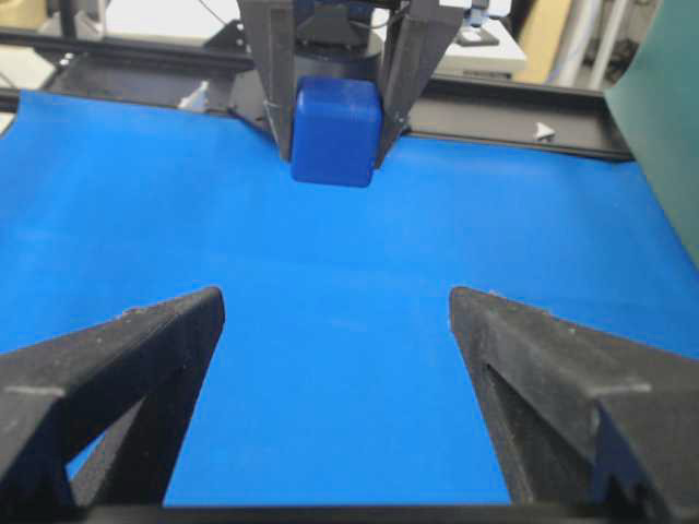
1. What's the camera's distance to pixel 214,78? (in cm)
That's 85.8 cm.
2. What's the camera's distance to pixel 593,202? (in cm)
That's 74.6 cm.
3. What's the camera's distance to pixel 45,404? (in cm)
That's 8.7 cm.
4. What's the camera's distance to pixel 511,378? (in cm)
That's 12.9 cm.
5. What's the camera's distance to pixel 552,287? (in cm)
That's 61.9 cm.
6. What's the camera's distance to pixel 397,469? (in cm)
That's 44.4 cm.
